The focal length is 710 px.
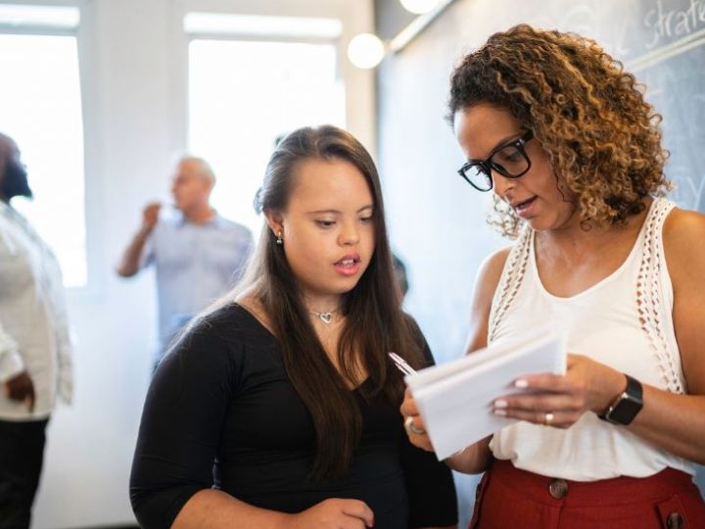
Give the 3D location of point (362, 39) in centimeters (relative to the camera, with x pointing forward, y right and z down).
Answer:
(346, 5, -109)

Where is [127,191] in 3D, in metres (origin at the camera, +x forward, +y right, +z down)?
(3.75, -1.18, -0.38)

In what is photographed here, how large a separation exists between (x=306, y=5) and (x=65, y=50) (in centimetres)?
134

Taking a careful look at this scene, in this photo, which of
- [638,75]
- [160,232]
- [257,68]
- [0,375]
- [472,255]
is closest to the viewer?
[638,75]

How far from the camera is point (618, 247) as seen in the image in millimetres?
1078

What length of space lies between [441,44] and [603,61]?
6.73ft

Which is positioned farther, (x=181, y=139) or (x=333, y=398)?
(x=181, y=139)

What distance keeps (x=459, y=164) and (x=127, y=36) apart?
6.53 feet

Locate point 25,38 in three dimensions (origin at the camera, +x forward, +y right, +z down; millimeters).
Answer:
(3810, -1742, -1204)

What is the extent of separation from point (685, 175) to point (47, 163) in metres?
3.29

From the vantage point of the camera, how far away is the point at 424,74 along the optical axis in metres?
3.28

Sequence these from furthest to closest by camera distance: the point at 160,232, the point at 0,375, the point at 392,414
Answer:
the point at 160,232 > the point at 0,375 > the point at 392,414

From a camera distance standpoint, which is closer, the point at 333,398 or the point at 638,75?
the point at 333,398

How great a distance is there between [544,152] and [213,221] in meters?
2.45

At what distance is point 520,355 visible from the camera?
798 mm

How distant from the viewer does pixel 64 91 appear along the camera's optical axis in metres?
3.84

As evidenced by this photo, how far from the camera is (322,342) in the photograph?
1268 millimetres

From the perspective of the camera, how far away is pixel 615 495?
1.01 meters

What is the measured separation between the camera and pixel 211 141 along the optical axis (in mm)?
4046

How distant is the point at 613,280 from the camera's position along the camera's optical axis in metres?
1.04

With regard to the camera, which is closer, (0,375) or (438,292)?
(0,375)

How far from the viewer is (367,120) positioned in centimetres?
413

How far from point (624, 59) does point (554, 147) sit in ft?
3.02
